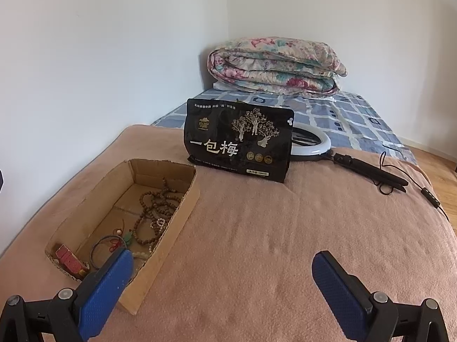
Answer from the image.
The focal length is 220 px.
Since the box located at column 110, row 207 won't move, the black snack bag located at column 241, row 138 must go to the left in the image to meet it.
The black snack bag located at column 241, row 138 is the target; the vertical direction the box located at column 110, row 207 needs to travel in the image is up.
